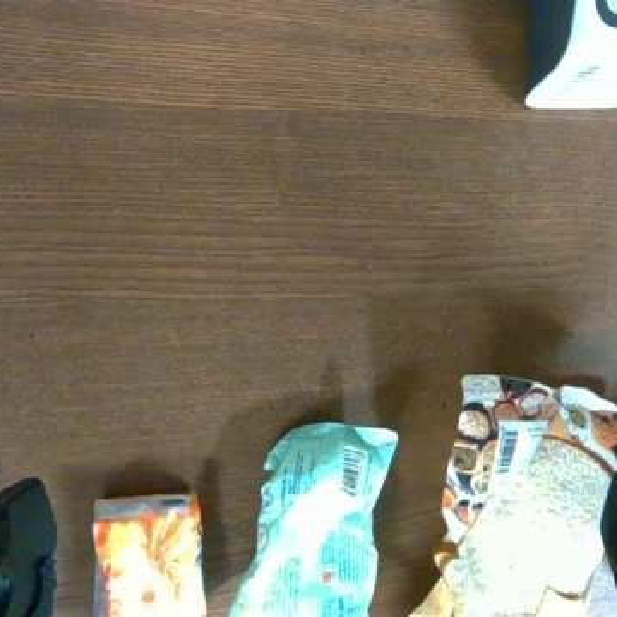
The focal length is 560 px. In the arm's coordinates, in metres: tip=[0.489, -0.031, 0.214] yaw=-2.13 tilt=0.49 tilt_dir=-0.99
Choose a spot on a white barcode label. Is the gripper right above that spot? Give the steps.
White barcode label: pixel (355, 456)
Where the gripper would land: (243, 364)
Error right in the picture ~ 0.056 m
Error up in the picture ~ -0.044 m
Picture right, in the arm's axes = (cos(yaw), sin(yaw)) = (cos(-2.13), sin(-2.13)) = (-0.531, -0.848)
Picture up, in the arm's axes = (-sin(yaw), cos(yaw)) = (0.848, -0.531)
Move = error right * picture right + error up * picture up = 0.056 * (-0.531, -0.848) + (-0.044) * (0.848, -0.531) = (-0.067, -0.024) m
New position = tip + move = (0.489, -0.031) + (-0.067, -0.024) = (0.422, -0.055) m
Length of the move = sqrt((-0.067)**2 + (-0.024)**2) = 0.071 m
Lined up (within 0.02 m)? 0.071 >= 0.02, so no
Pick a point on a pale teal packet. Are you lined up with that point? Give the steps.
Pale teal packet: pixel (309, 576)
Where the gripper would land: (243, 364)
Error right in the picture ~ 0.032 m
Error up in the picture ~ -0.106 m
Picture right, in the arm's axes = (cos(yaw), sin(yaw)) = (cos(-2.13), sin(-2.13)) = (-0.531, -0.848)
Picture up, in the arm's axes = (-sin(yaw), cos(yaw)) = (0.848, -0.531)
Move = error right * picture right + error up * picture up = 0.032 * (-0.531, -0.848) + (-0.106) * (0.848, -0.531) = (-0.107, 0.029) m
New position = tip + move = (0.489, -0.031) + (-0.107, 0.029) = (0.382, -0.002) m
Length of the move = sqrt((-0.107)**2 + 0.029**2) = 0.111 m
Lined up (within 0.02 m)? 0.111 >= 0.02, so no
